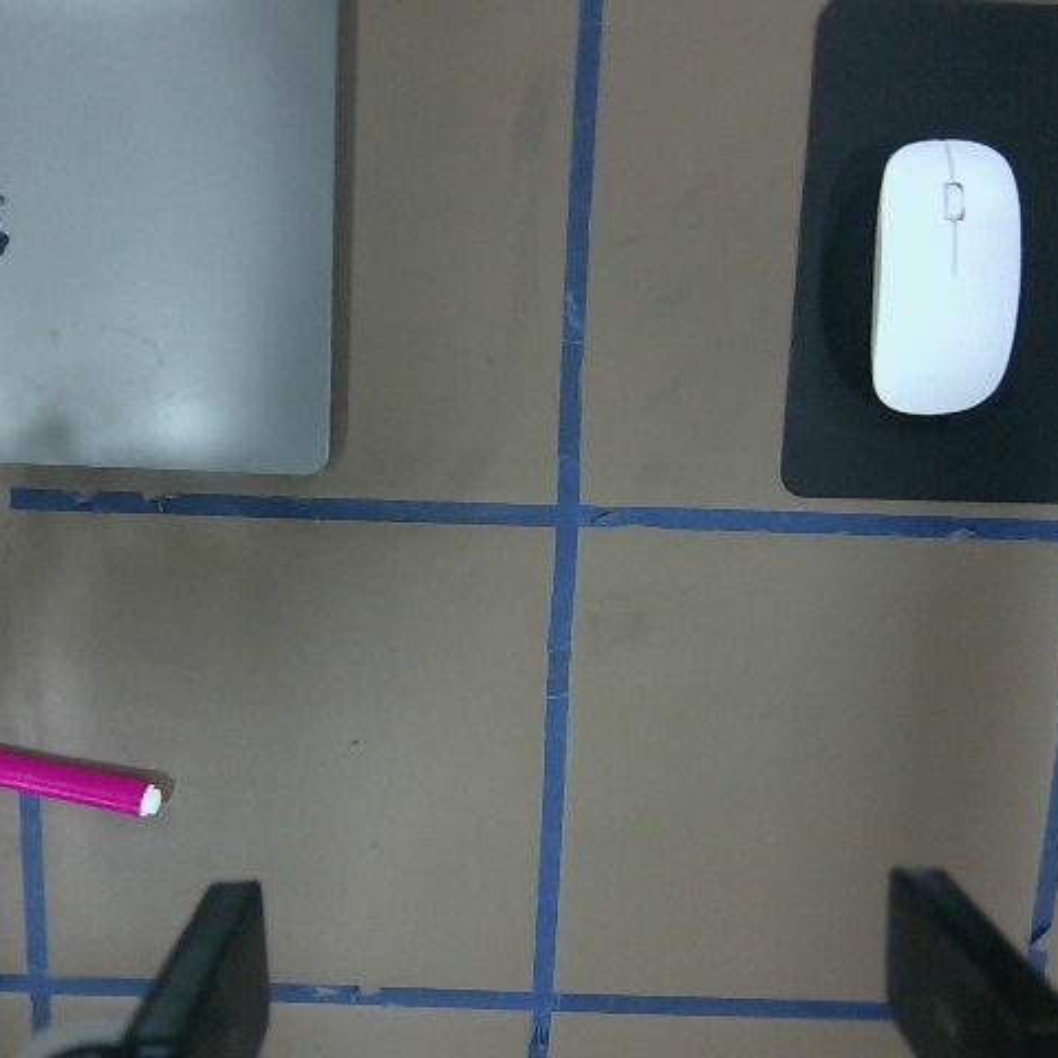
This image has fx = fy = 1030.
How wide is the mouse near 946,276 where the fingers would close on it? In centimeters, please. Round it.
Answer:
6
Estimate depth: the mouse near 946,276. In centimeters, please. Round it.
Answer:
42
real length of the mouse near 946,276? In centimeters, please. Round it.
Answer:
11
